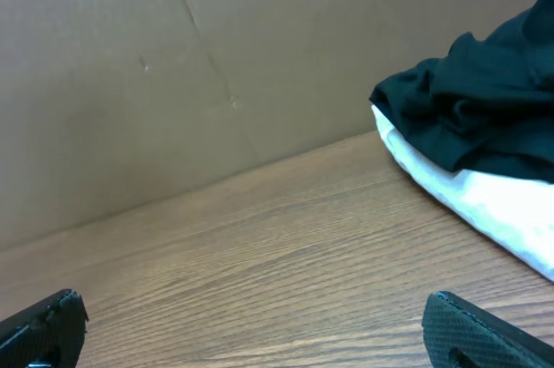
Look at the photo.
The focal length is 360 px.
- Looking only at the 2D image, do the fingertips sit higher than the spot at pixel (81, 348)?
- Yes.
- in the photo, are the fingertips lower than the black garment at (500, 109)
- Yes.
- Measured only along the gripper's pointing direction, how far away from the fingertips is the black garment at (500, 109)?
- Around 21 centimetres to go.
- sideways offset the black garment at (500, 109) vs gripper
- Best guess: 19 centimetres to the right.
